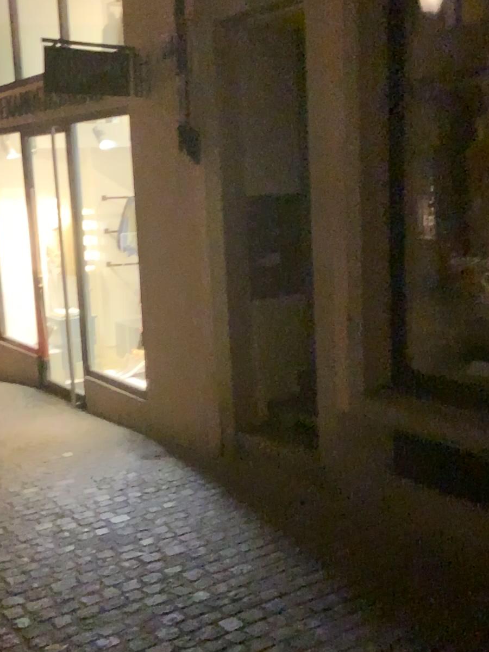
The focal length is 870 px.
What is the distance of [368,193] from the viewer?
4323mm

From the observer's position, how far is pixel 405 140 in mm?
4538

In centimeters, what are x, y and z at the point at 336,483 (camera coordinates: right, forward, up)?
(51, 484, -88)

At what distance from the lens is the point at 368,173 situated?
4.30 meters

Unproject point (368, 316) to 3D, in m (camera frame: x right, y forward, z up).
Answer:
(0.64, 4.45, 0.05)

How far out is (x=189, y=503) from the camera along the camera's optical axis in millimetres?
4897

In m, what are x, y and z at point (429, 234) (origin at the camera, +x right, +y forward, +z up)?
(0.99, 4.58, 0.49)

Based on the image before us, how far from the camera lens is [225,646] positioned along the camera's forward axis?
127 inches

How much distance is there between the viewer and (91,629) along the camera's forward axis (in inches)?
136

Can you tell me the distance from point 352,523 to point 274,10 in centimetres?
277

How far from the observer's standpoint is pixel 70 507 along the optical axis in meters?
4.96

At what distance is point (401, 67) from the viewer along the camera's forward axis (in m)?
4.32

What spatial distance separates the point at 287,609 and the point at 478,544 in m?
0.98

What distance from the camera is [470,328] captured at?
14.5 ft
